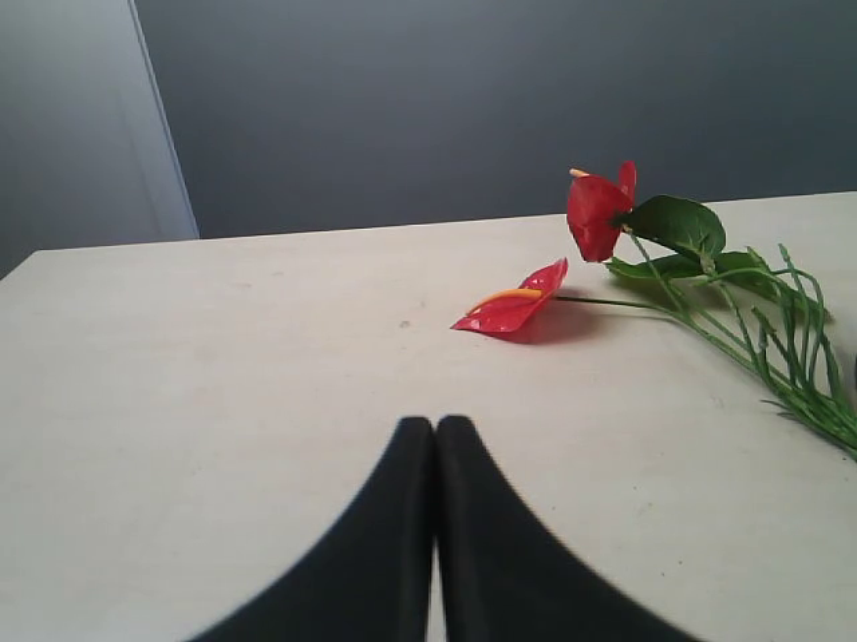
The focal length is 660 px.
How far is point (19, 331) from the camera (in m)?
0.583
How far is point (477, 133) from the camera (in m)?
1.050
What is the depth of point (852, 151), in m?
1.048
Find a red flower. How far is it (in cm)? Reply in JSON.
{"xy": [506, 308], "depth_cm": 51.3}
